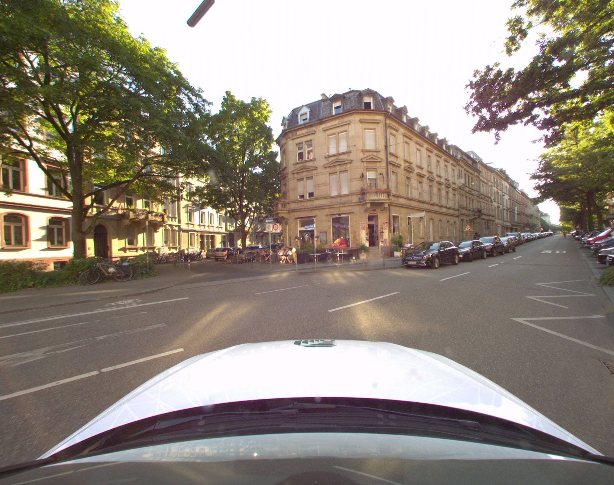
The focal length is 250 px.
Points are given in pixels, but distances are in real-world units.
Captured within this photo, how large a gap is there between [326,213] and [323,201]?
3.63ft

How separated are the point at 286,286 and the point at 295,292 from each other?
4.54 feet

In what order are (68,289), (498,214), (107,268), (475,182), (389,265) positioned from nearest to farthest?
(68,289) → (107,268) → (389,265) → (475,182) → (498,214)

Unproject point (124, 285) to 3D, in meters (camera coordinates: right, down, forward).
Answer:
(-7.87, 1.85, 10.97)

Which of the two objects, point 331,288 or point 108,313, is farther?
point 331,288

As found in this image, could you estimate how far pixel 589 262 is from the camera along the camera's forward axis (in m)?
13.3

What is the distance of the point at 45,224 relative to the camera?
19132 millimetres

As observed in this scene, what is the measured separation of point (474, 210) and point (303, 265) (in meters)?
35.6

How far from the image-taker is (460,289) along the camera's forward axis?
7.51 m

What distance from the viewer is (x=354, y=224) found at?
70.6 ft

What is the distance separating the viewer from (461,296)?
6.71m

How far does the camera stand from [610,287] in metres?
6.96

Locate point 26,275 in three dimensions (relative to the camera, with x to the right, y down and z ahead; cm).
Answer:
(-1141, 131, 1042)

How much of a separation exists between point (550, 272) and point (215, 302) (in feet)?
43.7

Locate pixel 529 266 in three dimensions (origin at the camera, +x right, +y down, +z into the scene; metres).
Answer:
(11.29, 1.22, 12.52)

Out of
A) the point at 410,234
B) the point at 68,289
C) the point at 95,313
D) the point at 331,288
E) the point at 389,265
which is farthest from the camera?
the point at 410,234

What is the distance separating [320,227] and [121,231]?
64.4 feet

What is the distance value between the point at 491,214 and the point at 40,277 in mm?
61114

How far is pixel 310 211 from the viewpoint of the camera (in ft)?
77.5

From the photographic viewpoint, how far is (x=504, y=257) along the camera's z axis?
18.5 metres

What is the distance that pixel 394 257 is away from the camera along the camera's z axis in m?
21.0

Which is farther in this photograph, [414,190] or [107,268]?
[414,190]

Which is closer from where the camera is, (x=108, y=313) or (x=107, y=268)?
(x=108, y=313)
